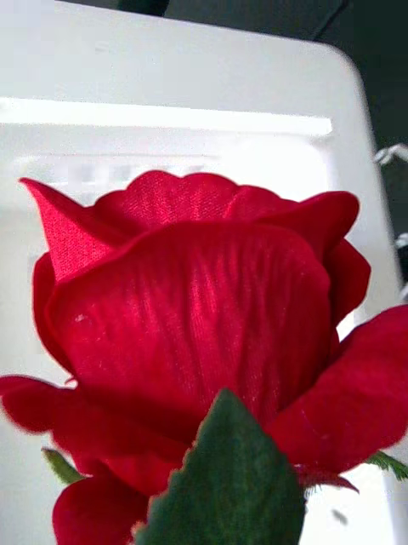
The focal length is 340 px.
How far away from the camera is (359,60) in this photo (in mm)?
1454

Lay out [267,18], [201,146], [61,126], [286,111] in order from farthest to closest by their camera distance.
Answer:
[267,18] → [286,111] → [201,146] → [61,126]

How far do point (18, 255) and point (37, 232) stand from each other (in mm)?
23

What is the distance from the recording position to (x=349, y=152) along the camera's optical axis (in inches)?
15.54

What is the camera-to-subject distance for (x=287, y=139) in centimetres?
22.2

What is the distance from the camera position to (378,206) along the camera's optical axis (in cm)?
39.9

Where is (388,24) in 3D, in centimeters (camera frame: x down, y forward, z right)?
(-116.3, 154.4, 88.2)

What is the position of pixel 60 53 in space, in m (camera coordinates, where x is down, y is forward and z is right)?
(-0.198, 0.296, -0.125)

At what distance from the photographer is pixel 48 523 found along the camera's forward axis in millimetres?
236

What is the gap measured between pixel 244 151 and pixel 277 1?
155.1 cm

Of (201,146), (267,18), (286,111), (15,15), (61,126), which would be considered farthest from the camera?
(267,18)

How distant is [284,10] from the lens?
1355mm

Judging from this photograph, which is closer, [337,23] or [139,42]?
[139,42]

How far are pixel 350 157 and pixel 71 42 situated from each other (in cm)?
31.8

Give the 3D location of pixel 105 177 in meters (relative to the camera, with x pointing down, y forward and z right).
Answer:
(-0.066, 0.230, -0.065)

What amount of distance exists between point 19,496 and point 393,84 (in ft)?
6.279

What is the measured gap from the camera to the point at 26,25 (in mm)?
290

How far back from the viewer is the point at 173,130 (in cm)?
19.5

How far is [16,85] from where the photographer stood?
11.00 inches

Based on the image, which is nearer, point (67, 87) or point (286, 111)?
point (67, 87)

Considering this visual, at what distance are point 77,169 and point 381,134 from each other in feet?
5.235

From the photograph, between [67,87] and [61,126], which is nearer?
[61,126]

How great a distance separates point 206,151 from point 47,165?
0.331ft
